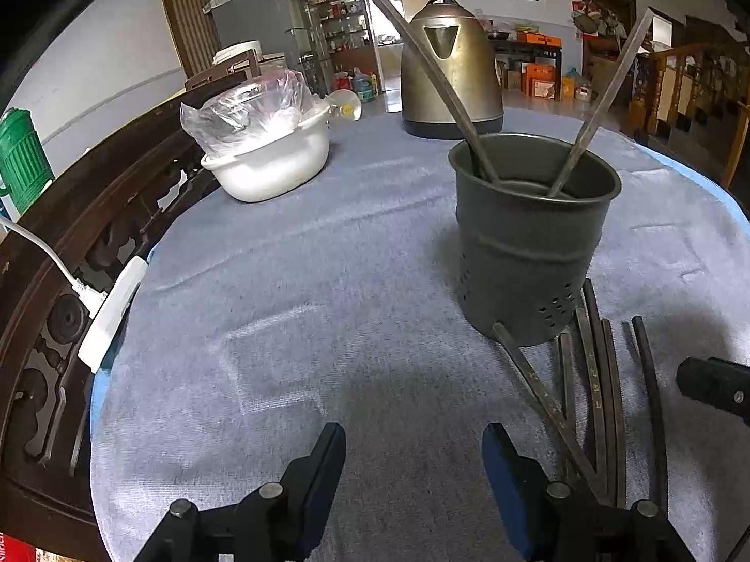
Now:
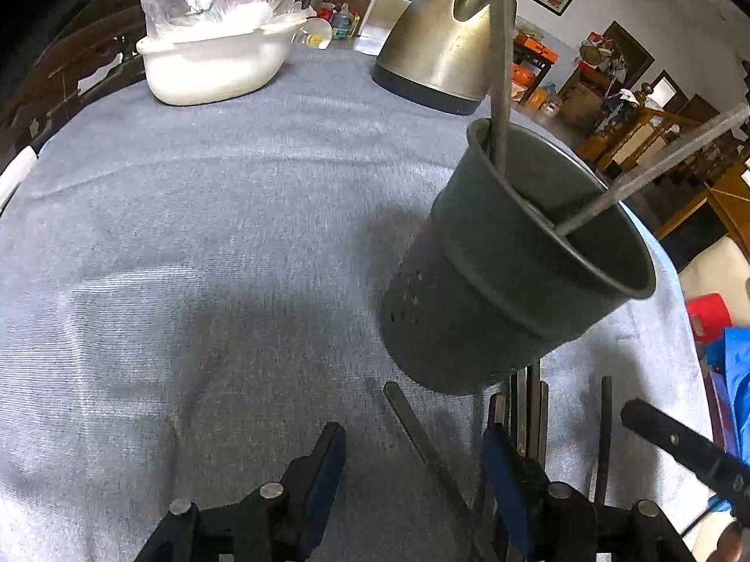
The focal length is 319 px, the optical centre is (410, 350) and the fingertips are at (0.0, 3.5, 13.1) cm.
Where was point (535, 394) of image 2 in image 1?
[597, 329]
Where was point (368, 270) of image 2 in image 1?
[446, 275]
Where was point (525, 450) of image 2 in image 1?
[599, 377]
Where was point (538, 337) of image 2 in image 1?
[559, 263]
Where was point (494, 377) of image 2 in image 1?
[545, 315]
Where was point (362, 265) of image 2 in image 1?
[440, 273]
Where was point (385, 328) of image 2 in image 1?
[464, 308]
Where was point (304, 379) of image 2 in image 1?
[412, 357]
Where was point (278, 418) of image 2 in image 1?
[396, 386]
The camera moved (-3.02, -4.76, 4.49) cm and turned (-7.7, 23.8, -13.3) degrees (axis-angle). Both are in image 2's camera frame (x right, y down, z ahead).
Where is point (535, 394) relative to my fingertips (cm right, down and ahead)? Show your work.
Match in image 1: (597, 329)
Lens distortion: too large to triangulate
Depth ~ 17.7 cm
Right of the camera ~ 7.4 cm
Down from the camera ~ 2.6 cm
From the fingertips = (right, down, depth) - fingertips = (7.4, 2.6, 17.7) - (0.0, 3.5, 13.1) = (7.4, -0.9, 4.6) cm
Between the fingers? no
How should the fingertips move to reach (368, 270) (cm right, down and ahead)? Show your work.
Match in image 1: (446, 275)
Lens distortion: small
Corrected for the turn = (446, 275) rotated by (7.7, -23.8, 13.3) degrees = (333, 220)
Parallax in y = 220 - 270 = -50 px
Pixels from centre = 220 - 350 = -130 px
Depth = (focal length * move down - pixels from centre * move ahead) / parallax = (319 * (-4.76) - (-130) * 4.49) / (-50) = (-1518.44 - (-583.7)) / (-50) = -934.74 / (-50) = 18.7 cm
Right of the camera = (x - centre x) * depth / focal length = (368 - 410) * 18.7 / 319 = -2.5 cm
Down from the camera = (y - centre y) * depth / focal length = (270 - 350) * 18.7 / 319 = -4.7 cm
From the fingertips = (right, down, depth) - fingertips = (-2.5, -4.7, 18.7) - (0.0, 3.5, 13.1) = (-2.5, -8.2, 5.6) cm
Between the fingers? no
